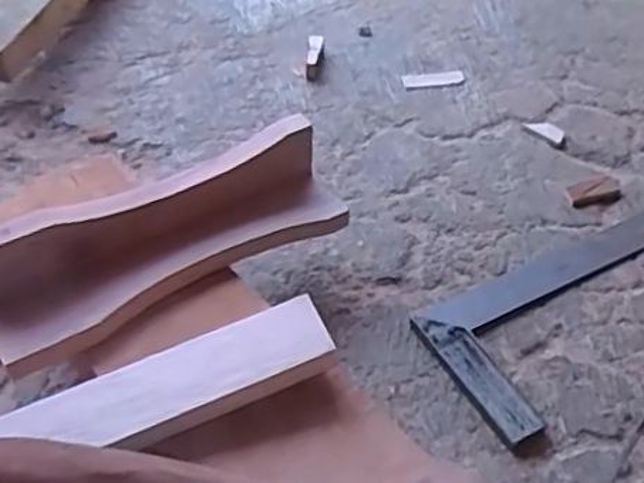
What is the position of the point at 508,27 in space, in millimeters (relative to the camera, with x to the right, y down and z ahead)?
(263, -302, 1131)

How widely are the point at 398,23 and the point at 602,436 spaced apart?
66.4 cm

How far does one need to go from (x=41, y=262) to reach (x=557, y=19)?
817 millimetres

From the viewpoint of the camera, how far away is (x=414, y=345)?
0.76m

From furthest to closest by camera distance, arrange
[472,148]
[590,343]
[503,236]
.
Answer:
[472,148]
[503,236]
[590,343]

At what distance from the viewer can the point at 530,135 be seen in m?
0.97

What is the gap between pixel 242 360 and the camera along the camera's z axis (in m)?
0.62

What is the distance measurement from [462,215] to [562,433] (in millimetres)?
275

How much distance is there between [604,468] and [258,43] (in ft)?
2.30

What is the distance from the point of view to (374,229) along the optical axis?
34.10 inches

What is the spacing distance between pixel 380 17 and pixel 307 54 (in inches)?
6.62

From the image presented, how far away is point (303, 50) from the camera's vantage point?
3.441 ft

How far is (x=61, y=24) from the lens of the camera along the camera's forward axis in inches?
41.22

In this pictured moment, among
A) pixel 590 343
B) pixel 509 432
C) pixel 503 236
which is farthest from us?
pixel 503 236

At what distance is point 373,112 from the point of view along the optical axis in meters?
0.99

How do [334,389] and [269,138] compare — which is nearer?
[334,389]

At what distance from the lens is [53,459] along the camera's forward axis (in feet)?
1.08

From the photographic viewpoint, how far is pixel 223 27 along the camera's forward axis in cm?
111.9

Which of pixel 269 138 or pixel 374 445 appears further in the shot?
pixel 269 138

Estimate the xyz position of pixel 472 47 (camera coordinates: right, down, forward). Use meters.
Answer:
(0.205, -0.264, 1.091)

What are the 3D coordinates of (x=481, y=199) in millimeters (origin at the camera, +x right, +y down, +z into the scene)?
(178, -47, 895)

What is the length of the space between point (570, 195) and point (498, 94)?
7.71 inches

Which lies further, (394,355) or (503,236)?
(503,236)
